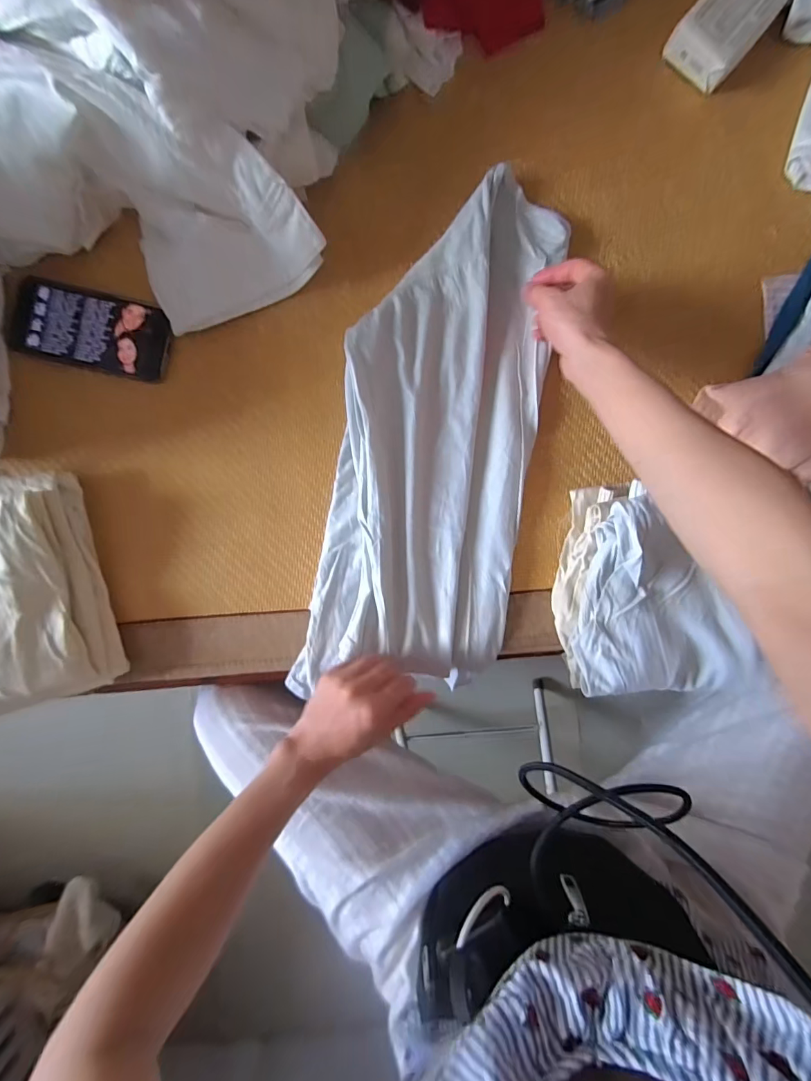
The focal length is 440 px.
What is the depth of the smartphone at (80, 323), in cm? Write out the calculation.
Edge pixels: (9, 313), (170, 352)
Real size across the line of sight: about 15.8 cm
Size in the image = sqrt((170 - 9)^2 + (352 - 313)^2) = 166 px
Depth = focal length * real size / size in the image = 440 * 15.8 / 166 = 41.9 cm
